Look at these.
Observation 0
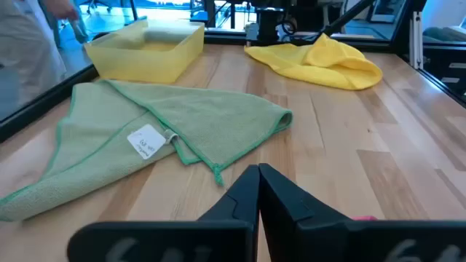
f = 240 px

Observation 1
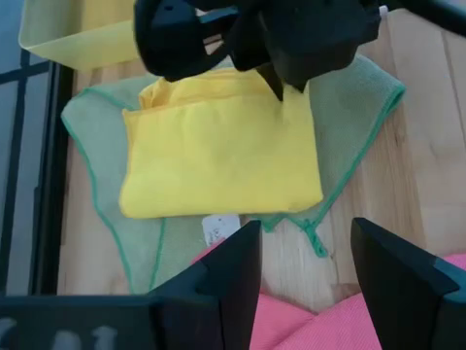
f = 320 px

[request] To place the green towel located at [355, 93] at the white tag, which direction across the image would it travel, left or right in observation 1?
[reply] left
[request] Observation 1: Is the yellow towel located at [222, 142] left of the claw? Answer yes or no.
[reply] yes
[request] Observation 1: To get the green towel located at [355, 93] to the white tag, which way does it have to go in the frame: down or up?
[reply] down
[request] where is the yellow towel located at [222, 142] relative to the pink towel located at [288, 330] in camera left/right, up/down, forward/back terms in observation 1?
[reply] 2.4 inches left / 6.6 inches up / 0.8 inches forward
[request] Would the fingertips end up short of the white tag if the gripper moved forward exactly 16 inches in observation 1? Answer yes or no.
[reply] no
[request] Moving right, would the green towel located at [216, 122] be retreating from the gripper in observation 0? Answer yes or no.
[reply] no
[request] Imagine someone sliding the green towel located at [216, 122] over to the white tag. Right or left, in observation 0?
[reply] left
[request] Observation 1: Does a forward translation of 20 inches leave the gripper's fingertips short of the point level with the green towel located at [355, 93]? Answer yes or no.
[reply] no
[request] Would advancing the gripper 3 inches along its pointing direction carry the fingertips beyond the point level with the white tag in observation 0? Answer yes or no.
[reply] no
